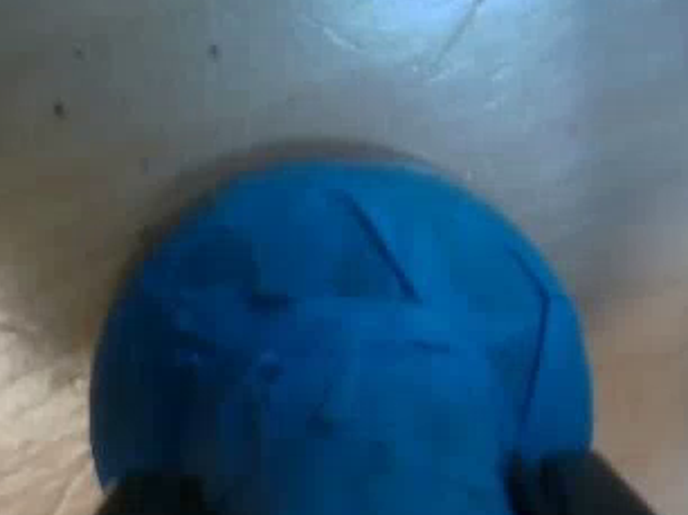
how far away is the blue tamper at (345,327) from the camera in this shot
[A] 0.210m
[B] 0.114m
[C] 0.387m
[B] 0.114m
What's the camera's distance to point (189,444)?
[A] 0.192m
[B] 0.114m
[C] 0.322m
[B] 0.114m
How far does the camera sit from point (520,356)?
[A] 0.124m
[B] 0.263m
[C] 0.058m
[A] 0.124m
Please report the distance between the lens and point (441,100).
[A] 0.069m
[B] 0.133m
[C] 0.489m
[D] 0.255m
[B] 0.133m
